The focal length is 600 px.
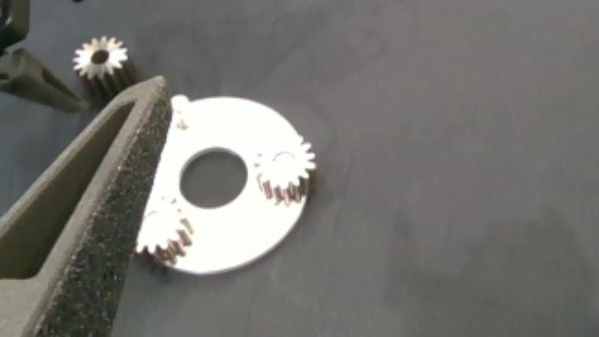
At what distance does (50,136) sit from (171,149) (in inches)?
3.95

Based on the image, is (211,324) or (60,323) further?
(211,324)

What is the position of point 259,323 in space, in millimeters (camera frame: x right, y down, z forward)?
(-25, 99, 398)

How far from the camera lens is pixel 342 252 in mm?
415

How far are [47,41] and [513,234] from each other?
1.355 feet

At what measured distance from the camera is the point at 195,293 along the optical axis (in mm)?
410

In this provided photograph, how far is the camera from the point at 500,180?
0.43 meters

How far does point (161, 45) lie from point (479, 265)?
31.4cm

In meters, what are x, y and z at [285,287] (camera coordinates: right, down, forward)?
(-0.008, 0.079, 0.407)

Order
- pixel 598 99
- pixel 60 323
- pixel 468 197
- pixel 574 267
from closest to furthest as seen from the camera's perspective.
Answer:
pixel 60 323
pixel 574 267
pixel 468 197
pixel 598 99

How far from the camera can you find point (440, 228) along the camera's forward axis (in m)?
0.42

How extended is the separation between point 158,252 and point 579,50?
1.212 feet

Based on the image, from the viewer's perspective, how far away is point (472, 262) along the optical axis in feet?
1.33

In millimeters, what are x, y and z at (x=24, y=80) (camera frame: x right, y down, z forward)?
(-180, -58, 404)

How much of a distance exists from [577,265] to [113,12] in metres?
0.43

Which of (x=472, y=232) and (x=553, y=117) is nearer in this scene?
(x=472, y=232)

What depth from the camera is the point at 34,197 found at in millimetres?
94

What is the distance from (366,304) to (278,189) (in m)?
0.10

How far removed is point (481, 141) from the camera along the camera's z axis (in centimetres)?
44.9

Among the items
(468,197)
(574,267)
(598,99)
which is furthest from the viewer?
(598,99)

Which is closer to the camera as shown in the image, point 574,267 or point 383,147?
point 574,267

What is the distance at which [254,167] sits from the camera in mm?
438

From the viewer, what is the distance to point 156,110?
0.12m
